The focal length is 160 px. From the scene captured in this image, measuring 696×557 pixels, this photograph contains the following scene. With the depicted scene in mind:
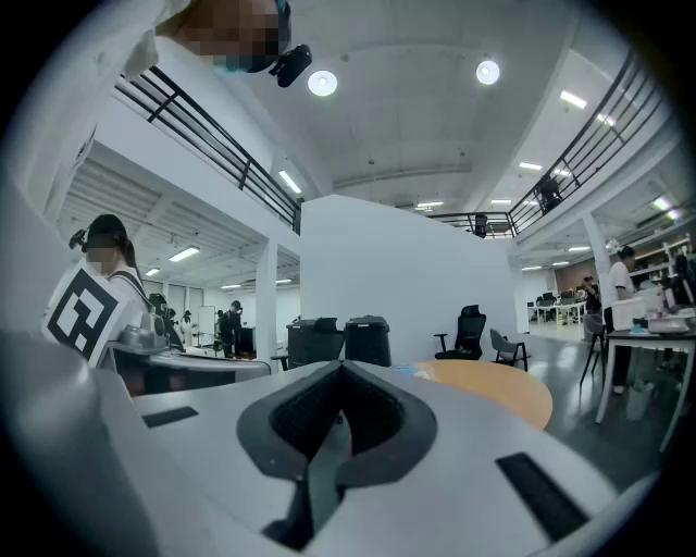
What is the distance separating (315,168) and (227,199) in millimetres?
3383

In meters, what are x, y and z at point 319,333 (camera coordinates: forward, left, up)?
(1.755, 0.300, -0.595)

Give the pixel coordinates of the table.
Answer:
(499,391)

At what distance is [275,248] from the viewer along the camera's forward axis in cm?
244.2

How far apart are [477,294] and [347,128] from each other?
4.84 m

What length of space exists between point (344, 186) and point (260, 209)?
4.17 m

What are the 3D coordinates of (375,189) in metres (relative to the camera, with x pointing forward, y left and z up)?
(5.646, -1.101, 3.367)

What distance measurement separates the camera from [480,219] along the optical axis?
3.67 m

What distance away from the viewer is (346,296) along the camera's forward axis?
8.830 ft

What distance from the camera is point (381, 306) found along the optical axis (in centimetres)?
253.1

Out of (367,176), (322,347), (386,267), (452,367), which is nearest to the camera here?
(452,367)

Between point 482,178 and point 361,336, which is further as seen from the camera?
point 482,178

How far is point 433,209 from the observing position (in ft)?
20.49

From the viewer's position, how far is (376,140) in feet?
12.41

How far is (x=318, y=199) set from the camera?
3.18 metres

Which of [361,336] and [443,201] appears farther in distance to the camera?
[443,201]

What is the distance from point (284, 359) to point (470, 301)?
273.0 cm

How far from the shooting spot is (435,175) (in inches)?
186.31
